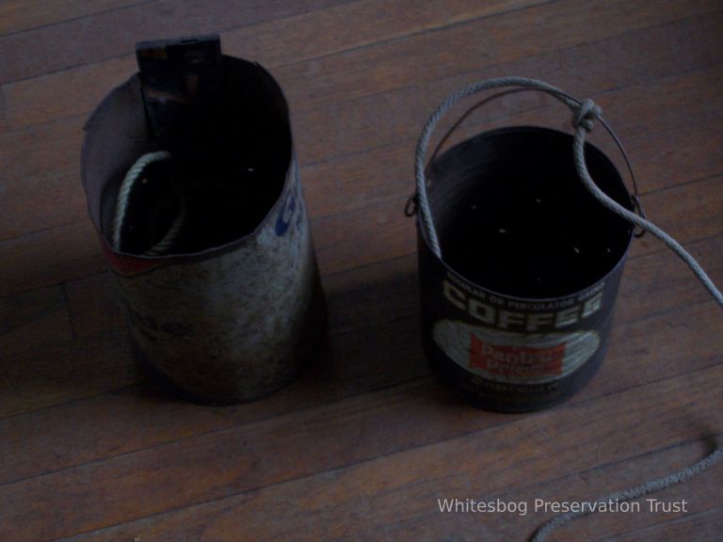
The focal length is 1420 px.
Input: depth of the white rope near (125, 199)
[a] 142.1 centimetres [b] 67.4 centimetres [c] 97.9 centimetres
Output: [c]
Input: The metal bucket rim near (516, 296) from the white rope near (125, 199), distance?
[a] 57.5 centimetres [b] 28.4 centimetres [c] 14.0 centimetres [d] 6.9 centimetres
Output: [b]
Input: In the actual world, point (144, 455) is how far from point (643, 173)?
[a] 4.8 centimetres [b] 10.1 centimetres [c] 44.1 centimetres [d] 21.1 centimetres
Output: [c]
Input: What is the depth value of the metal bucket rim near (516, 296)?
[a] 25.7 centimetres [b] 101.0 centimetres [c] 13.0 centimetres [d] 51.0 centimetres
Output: [b]
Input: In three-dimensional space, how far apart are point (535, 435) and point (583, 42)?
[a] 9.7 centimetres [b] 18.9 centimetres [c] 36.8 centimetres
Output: [c]
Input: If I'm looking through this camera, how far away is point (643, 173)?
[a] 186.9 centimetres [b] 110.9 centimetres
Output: [b]
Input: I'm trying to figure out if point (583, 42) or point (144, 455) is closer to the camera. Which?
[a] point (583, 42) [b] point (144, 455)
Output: [b]
